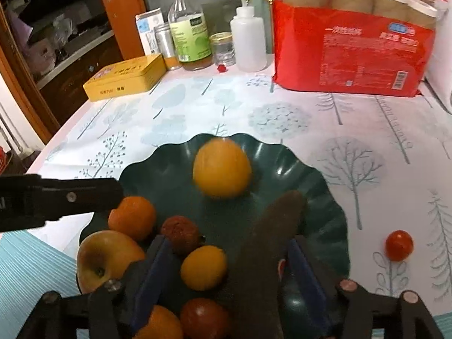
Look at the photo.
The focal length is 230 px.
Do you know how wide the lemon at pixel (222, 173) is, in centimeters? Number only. 5.4
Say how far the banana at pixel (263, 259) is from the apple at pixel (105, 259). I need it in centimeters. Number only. 11.1
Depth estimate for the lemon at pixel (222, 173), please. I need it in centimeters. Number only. 19.7
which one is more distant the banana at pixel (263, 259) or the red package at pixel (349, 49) red package
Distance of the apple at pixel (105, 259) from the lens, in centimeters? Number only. 13.8
